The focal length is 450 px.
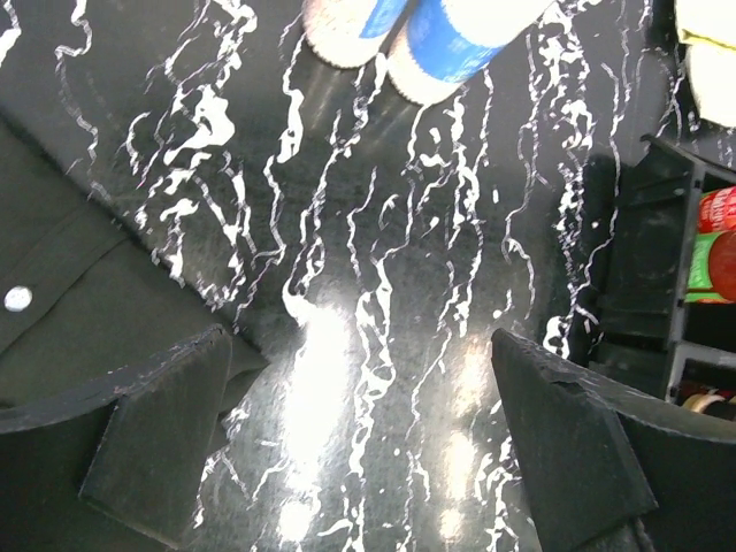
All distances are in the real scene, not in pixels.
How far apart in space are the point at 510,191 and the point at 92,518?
0.354m

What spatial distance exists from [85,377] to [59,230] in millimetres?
84

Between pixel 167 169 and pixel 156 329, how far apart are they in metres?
0.107

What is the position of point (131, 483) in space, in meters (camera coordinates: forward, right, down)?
(0.084, -0.045, 0.039)

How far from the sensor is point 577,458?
9.1 cm

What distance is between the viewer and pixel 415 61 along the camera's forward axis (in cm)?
30.1

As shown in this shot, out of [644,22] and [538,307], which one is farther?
[644,22]

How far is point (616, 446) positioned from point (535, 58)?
1.260 ft

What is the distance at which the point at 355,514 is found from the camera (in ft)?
1.062

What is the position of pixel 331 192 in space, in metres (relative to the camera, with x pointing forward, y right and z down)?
(0.323, -0.027, -0.063)

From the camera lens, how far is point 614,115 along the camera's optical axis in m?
0.402

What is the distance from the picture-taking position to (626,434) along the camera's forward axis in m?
0.075

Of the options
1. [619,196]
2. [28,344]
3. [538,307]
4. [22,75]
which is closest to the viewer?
[28,344]

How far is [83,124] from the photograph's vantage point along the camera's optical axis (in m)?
0.277

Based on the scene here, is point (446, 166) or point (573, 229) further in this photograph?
point (573, 229)

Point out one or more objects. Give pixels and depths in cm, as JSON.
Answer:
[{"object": "shakers", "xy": [443, 40], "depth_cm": 26.9}]

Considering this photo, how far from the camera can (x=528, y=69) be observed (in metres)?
0.375

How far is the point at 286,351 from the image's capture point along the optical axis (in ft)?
1.023
